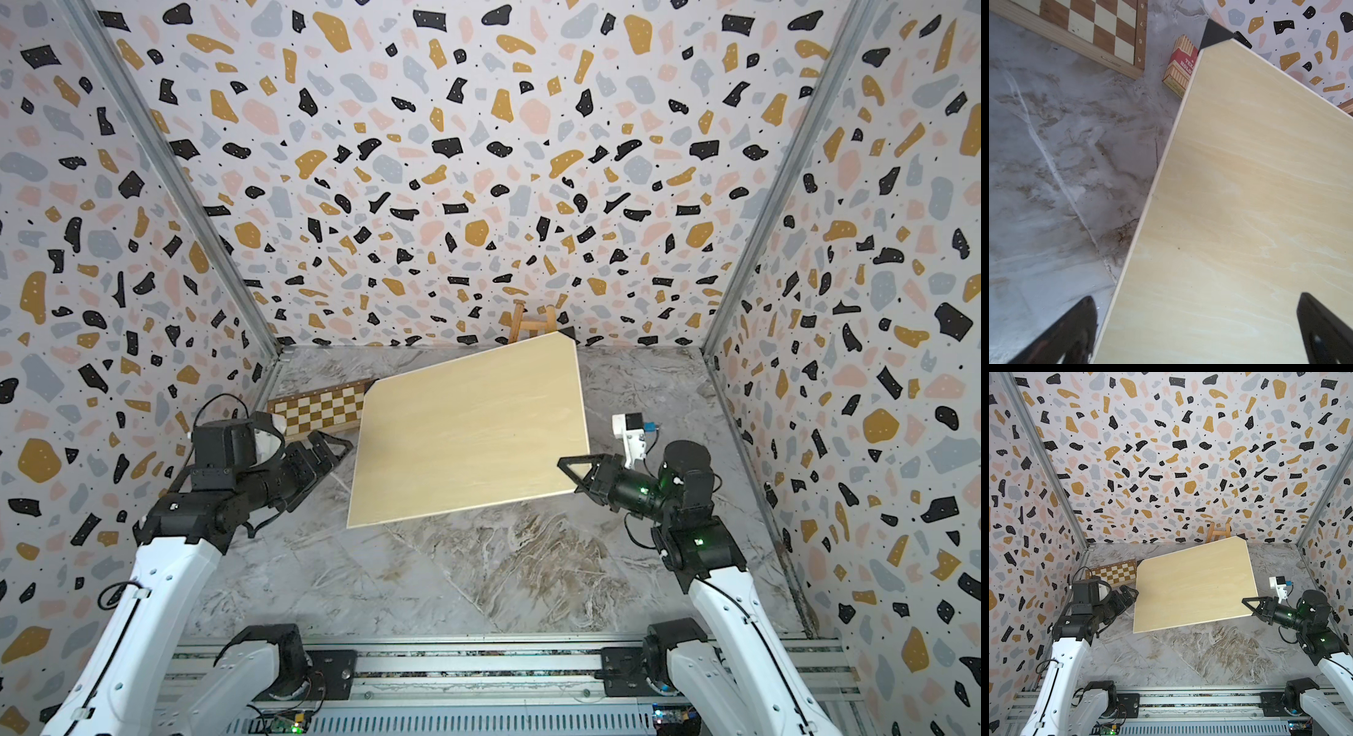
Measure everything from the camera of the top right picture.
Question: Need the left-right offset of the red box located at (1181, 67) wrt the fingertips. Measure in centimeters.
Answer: left by 2.8 centimeters

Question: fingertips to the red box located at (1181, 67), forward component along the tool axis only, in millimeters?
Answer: 334 millimeters

